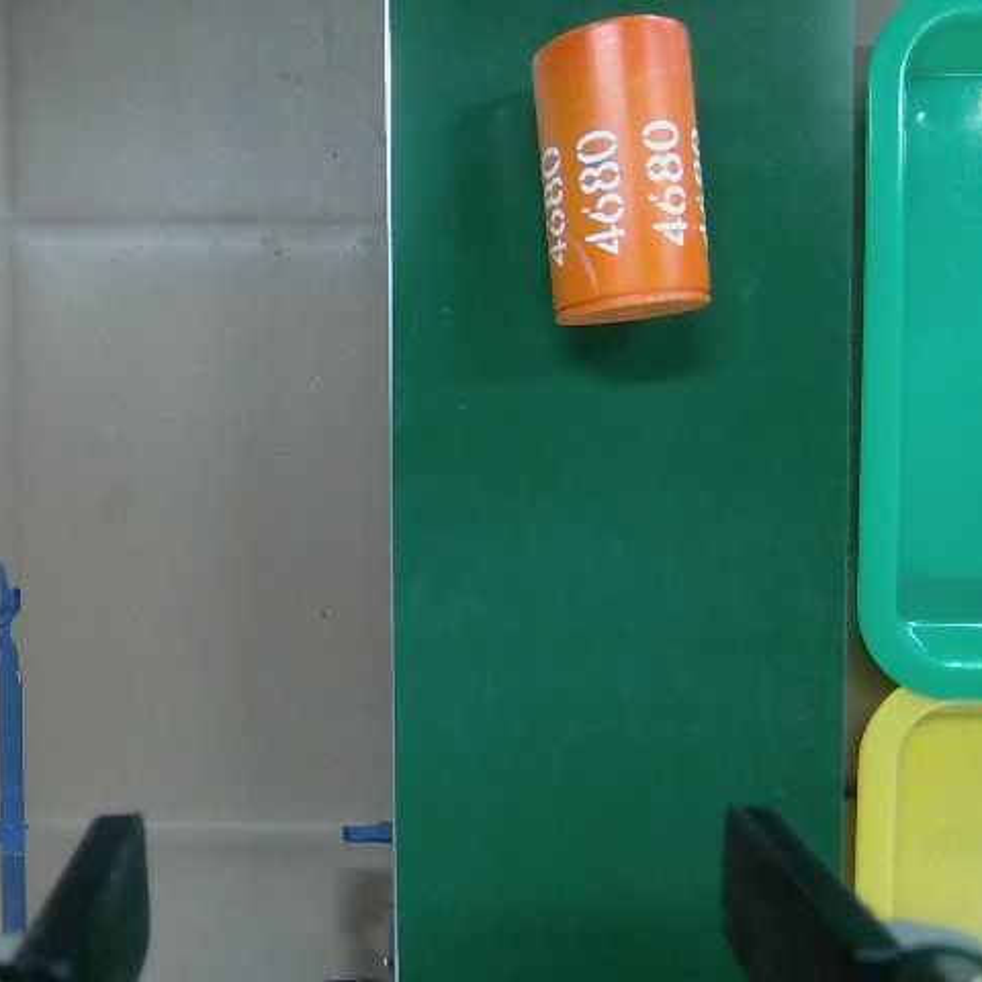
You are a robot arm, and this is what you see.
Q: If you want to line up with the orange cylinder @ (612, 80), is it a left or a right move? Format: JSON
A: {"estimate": "right"}
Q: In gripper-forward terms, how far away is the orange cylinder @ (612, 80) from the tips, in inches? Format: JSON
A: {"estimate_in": 4.9}
